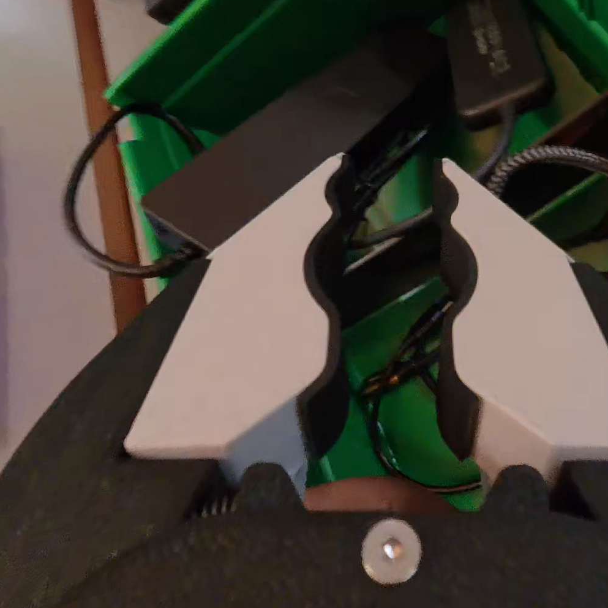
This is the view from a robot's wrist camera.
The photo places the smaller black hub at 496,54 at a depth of 7.4 inches.
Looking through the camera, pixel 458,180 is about 4.4 inches away.
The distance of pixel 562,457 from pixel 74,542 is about 2.3 inches.
